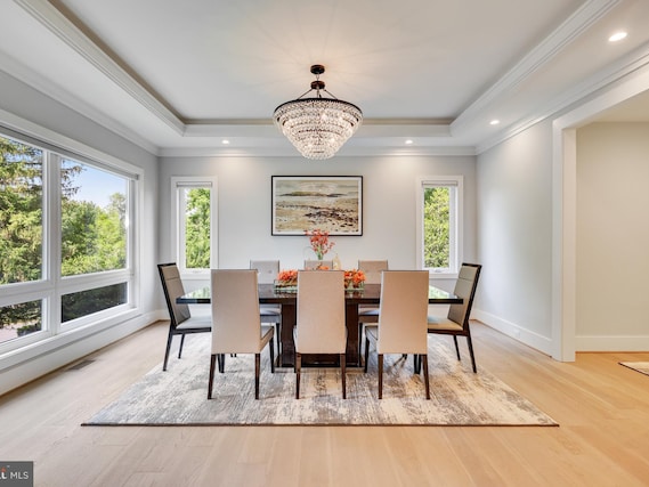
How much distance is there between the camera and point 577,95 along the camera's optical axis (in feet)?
10.4

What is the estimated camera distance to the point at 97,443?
6.55ft

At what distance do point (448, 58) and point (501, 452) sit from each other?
2.91 m

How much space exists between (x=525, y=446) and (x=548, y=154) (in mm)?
2889

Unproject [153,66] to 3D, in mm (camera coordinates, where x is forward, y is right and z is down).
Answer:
(3019, -1518, -1568)

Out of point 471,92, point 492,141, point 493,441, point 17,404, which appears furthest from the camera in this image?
point 492,141

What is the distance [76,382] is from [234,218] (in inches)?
112

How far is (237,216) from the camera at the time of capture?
16.8 feet

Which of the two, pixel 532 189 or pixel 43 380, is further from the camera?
pixel 532 189

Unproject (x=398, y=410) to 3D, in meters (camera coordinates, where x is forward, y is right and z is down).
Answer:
(2.41, 0.52, 1.16)

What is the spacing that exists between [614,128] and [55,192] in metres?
5.61

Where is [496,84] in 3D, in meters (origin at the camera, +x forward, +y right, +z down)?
(3.33, 1.65, -1.53)

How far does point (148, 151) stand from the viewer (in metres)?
4.81

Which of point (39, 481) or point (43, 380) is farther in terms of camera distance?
point (43, 380)

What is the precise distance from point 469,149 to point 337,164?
1.99 m

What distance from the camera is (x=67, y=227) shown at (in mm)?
3344

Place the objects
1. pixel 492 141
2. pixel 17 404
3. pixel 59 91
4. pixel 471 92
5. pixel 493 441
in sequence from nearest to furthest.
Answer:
pixel 493 441 → pixel 17 404 → pixel 59 91 → pixel 471 92 → pixel 492 141

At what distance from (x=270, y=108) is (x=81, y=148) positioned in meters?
2.02

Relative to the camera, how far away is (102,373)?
10.00 ft

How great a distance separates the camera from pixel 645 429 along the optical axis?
218 centimetres

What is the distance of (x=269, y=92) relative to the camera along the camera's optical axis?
3.56 m

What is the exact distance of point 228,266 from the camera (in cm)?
510

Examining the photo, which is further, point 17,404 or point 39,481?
point 17,404
